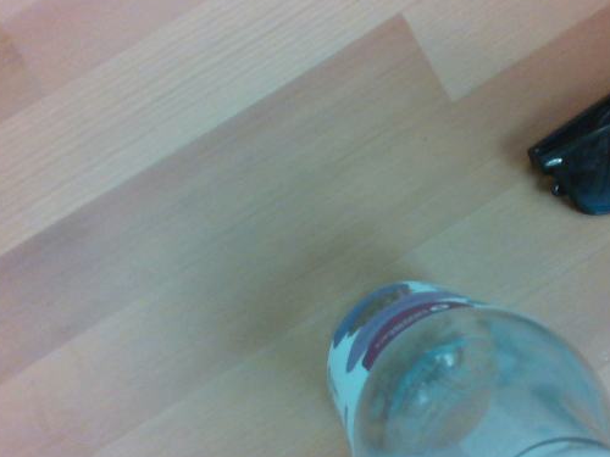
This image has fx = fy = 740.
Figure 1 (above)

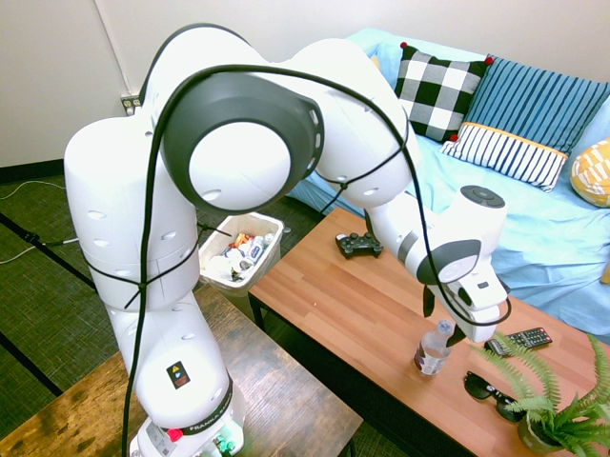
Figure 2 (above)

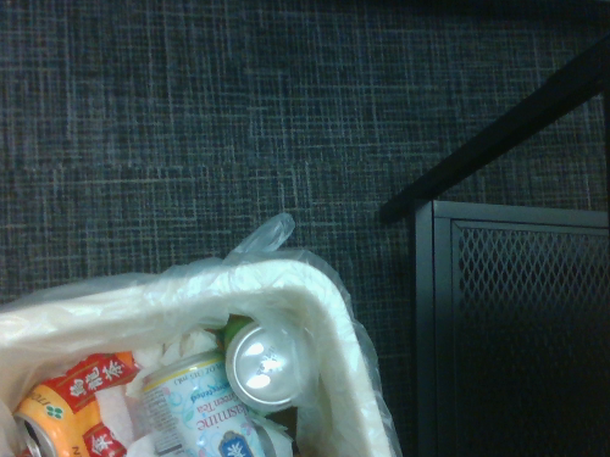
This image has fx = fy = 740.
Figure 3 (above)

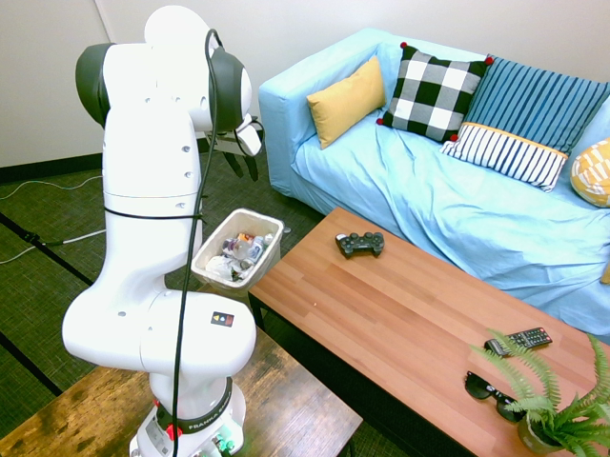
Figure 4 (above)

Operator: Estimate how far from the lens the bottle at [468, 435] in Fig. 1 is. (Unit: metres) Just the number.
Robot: 0.164
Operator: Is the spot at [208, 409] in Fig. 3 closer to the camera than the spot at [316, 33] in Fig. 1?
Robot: no
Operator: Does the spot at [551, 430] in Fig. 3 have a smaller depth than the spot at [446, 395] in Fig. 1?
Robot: no
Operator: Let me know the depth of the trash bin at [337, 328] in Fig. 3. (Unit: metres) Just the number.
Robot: 0.485
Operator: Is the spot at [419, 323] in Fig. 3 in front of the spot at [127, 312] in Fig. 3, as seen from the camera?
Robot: no
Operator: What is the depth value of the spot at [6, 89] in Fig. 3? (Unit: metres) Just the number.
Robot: 0.732
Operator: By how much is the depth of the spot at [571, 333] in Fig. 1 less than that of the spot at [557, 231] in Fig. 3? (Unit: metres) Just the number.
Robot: 0.412
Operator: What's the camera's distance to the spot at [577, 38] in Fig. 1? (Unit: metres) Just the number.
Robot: 0.335
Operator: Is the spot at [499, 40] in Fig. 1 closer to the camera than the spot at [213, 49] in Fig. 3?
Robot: yes
